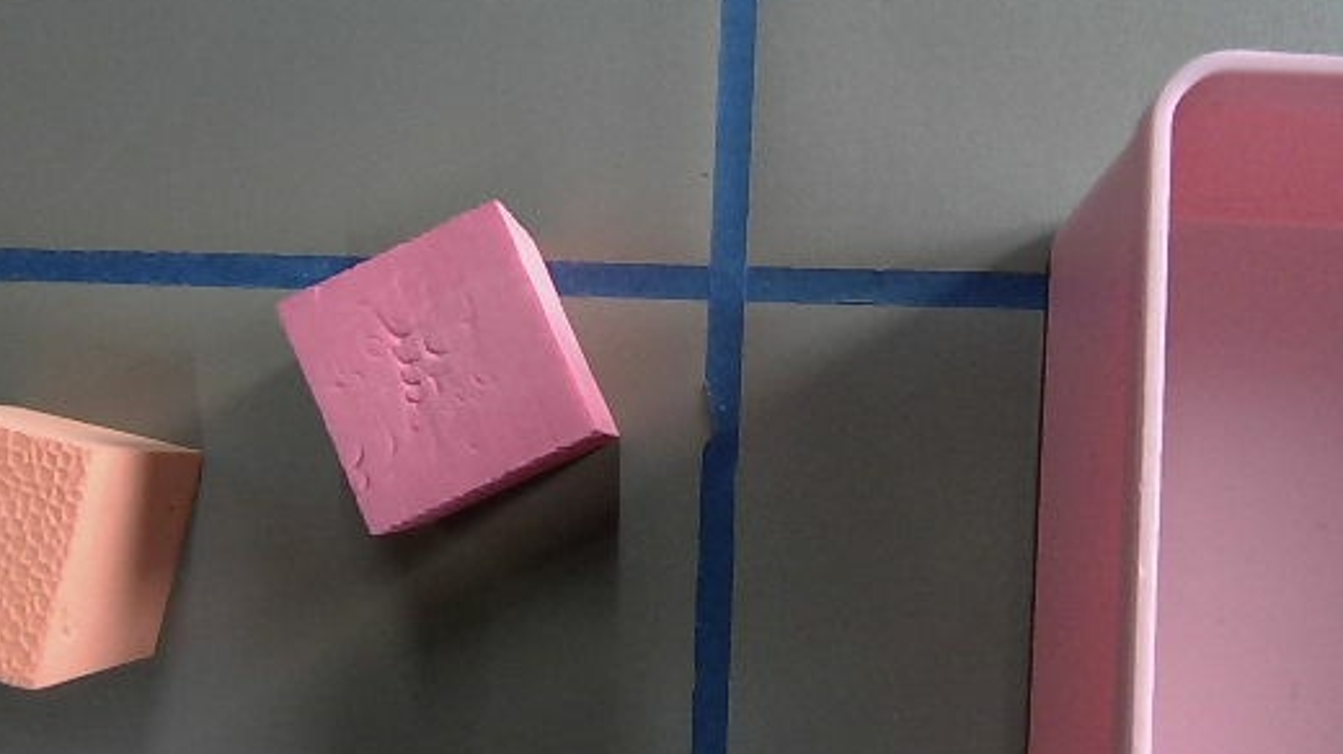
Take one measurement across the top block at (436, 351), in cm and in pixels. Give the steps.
Real span ≈ 6.2 cm
Edges: (392, 251), (498, 489)
Span in the image = √((498 - 392)² + (489 - 251)²) = 261 px
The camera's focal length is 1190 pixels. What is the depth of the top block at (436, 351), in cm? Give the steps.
Depth = focal length × real span / span in the image = 1190 × 6.2 / 261 = 28.3 cm
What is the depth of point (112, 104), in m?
0.357
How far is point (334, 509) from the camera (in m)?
0.343
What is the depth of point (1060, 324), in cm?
30.7
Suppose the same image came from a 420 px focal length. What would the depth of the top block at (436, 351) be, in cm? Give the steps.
Depth = focal length × real span / span in the image = 420 × 6.2 / 261 = 10.0 cm
